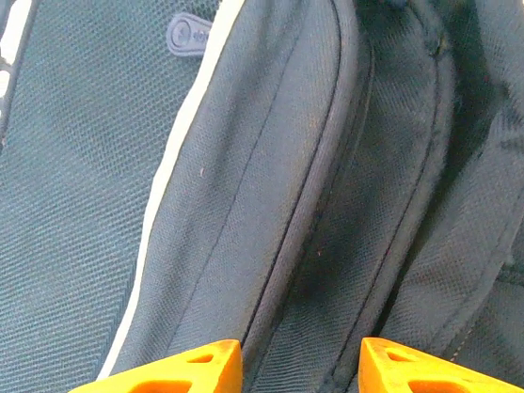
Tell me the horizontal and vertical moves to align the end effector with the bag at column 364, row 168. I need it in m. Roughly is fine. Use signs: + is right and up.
(+0.02, +0.04)
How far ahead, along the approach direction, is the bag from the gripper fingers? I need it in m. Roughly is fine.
0.03
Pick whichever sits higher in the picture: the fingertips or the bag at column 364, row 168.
the bag at column 364, row 168
